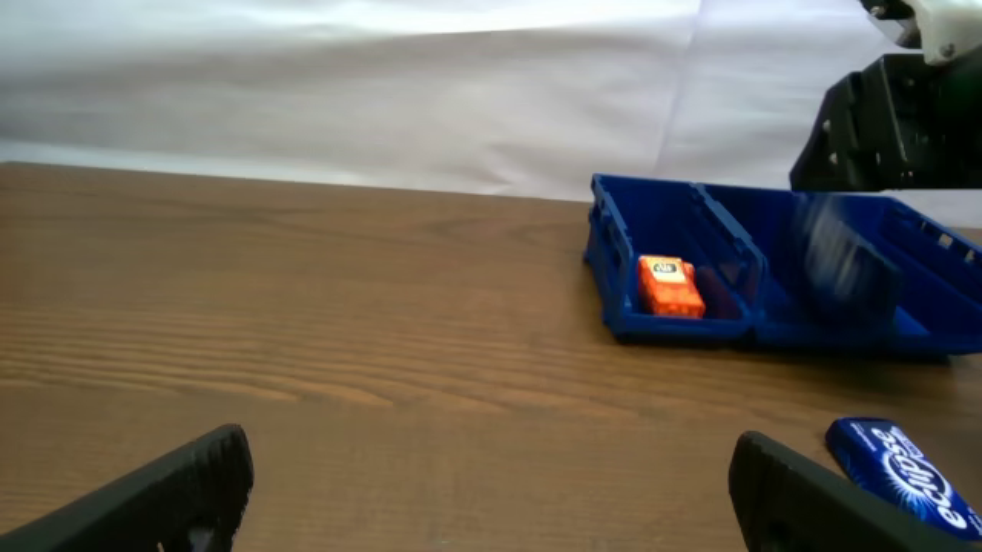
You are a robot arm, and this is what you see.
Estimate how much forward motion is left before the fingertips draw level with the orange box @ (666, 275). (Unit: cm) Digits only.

28.7

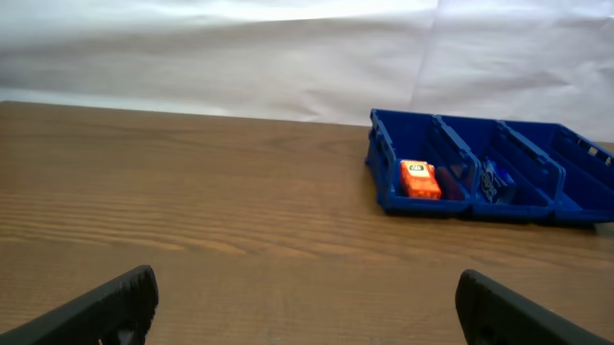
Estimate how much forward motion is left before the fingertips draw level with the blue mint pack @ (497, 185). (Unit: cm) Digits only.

29.1

